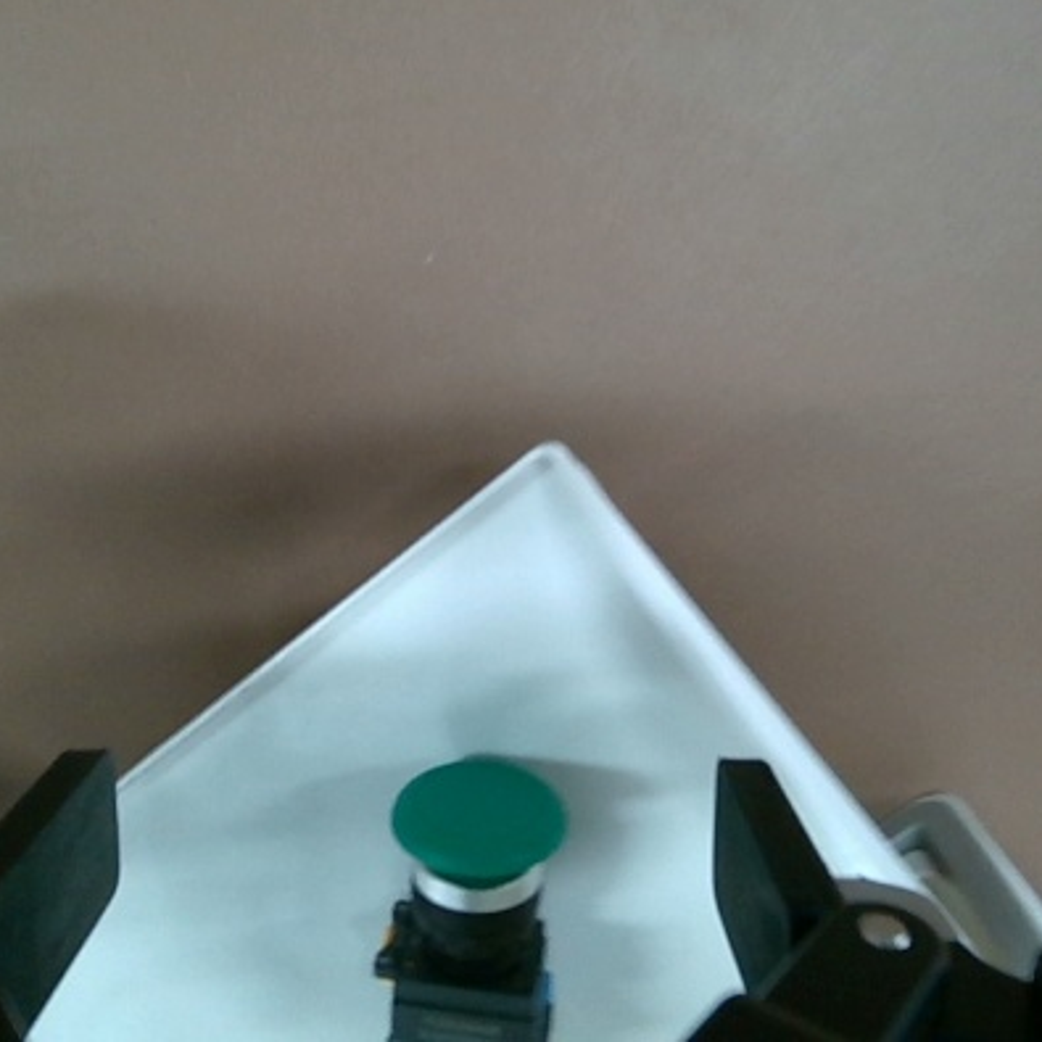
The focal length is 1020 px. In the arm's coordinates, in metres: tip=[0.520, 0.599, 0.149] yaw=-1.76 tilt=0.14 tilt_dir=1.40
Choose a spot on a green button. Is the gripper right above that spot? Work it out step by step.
Green button: at (476, 819)
Where the gripper would land: (484, 639)
Error right in the image ≈ 0.000 m
Error up in the image ≈ -0.036 m
Image right, in the arm's axes = (cos(yaw), sin(yaw)) = (cos(-1.76), sin(-1.76)) = (-0.188, -0.982)
Image up, in the arm's axes = (-sin(yaw), cos(yaw)) = (0.982, -0.188)
Move = error right × image right + error up × image up = 0.000 × (-0.188, -0.982) + (-0.036) × (0.982, -0.188) = (-0.035, 0.007) m
Target = tip + move = (0.520, 0.599) + (-0.035, 0.007) = (0.485, 0.606) m
Distance to move = √((-0.035)² + 0.007²) = 0.036 m
Lined up (within 0.02 m)? 0.036 ≥ 0.02, so no
